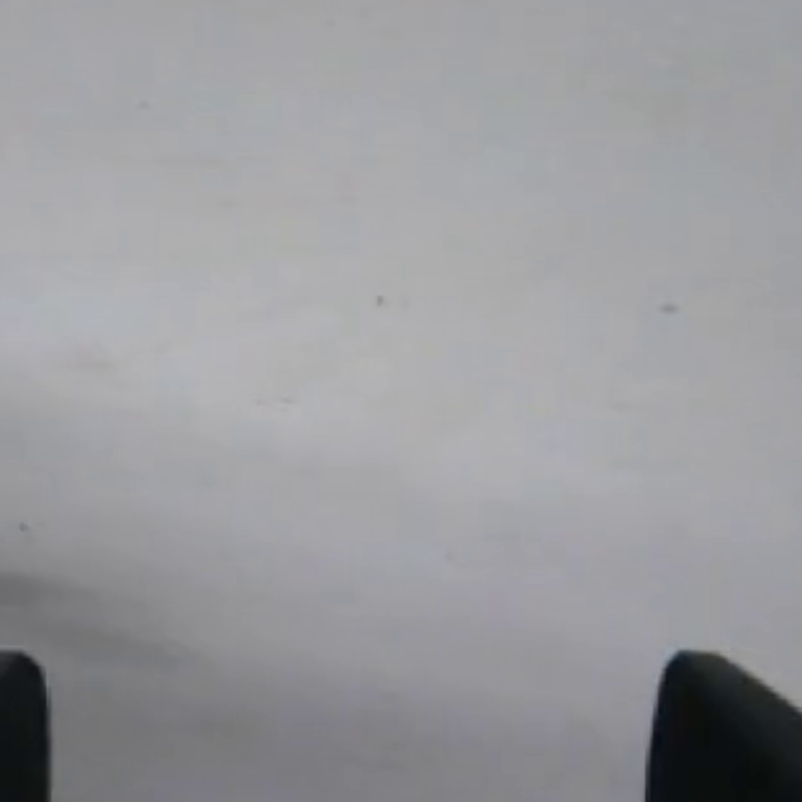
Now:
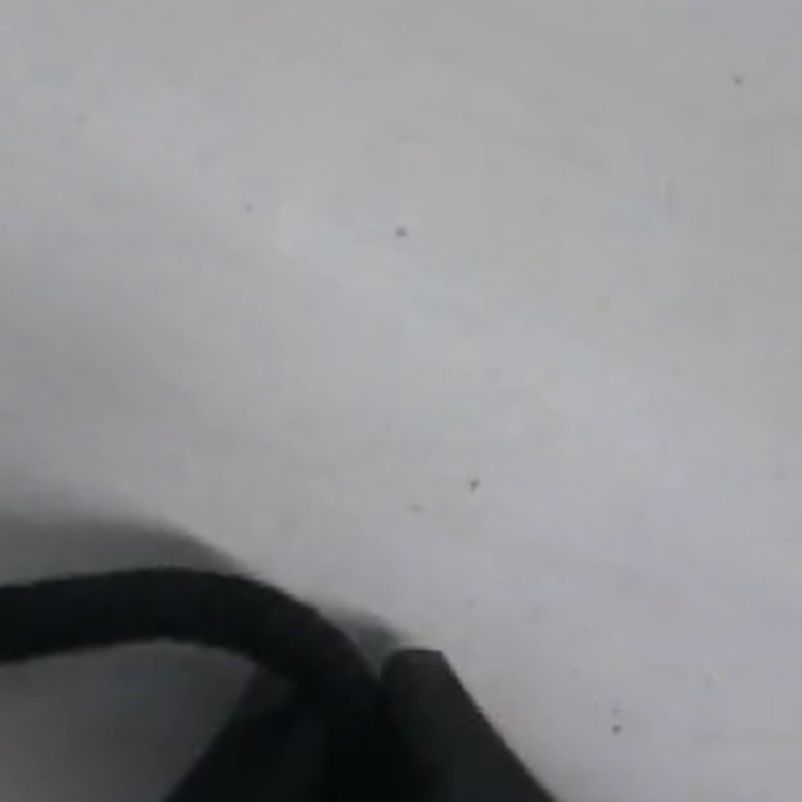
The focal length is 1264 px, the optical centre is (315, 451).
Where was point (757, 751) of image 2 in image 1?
[19, 194]
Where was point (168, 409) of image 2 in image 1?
out of view
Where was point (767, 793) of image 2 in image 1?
[35, 217]
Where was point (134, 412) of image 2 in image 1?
out of view
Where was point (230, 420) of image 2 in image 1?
out of view
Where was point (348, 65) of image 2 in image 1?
out of view
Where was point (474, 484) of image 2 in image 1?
out of view
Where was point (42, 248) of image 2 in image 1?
out of view
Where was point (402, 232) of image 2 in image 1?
out of view
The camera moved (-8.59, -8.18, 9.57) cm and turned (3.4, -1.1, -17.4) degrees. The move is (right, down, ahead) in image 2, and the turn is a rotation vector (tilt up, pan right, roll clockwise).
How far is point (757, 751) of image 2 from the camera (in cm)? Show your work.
Match in image 1: (19, 194)
Lens distortion: small
Without the rotation = (19, 194) rotated by (-3.4, 1.1, 17.4) degrees = (125, 199)
Shift in x = 125 - 757 = -632 px
Pixels from centre = 125 - 315 = -190 px
Depth = (focal length * move right - pixels from centre * move ahead) / shift = (1264 * (-8.59) - (-190) * 9.57) / (-632) = (-10857.76 - (-1818.3)) / (-632) = -9039.46 / (-632) = 14.3 cm
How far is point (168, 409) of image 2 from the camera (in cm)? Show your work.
Match in image 1: out of view, so can't triangulate
Depth by eye ≈ 12.5 cm
